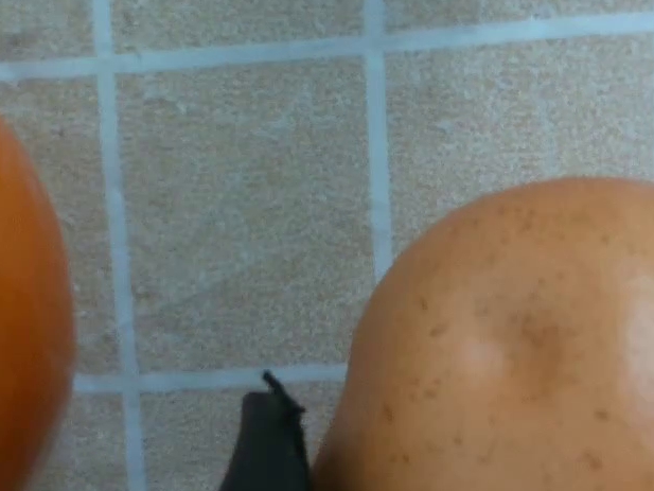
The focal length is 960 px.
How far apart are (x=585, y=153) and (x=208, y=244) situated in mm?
55

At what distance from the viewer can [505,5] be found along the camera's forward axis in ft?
0.45

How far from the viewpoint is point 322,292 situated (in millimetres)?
142

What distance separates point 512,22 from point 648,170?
0.03 metres

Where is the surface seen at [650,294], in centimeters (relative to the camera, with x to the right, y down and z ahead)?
(3.0, 0.4, 9.4)

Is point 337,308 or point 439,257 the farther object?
point 337,308

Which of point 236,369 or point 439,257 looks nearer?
point 439,257

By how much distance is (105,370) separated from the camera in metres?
0.14

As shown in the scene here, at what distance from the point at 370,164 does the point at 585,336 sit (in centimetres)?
5.4

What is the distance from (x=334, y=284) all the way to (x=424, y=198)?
18 mm

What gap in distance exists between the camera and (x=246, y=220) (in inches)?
5.56

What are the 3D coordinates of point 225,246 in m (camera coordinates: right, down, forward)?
(-0.015, 0.000, 0.142)

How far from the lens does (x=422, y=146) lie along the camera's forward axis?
0.459 feet

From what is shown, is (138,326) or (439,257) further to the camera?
(138,326)

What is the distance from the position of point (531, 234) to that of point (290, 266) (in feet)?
0.16

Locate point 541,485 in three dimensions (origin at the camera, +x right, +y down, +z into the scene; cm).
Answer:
(1.9, 2.1, 8.9)

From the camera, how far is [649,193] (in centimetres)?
10.6

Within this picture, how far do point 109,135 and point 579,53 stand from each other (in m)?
0.07

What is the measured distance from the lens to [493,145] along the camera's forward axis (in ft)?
0.46

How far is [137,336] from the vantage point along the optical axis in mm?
144

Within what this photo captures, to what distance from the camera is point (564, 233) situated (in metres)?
0.10
